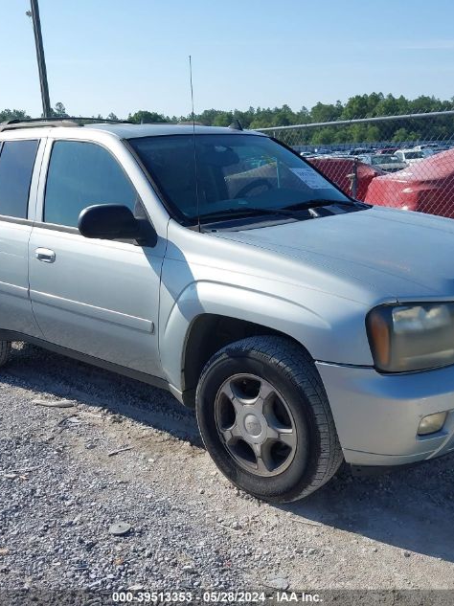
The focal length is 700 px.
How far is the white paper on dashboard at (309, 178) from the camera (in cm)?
462.1
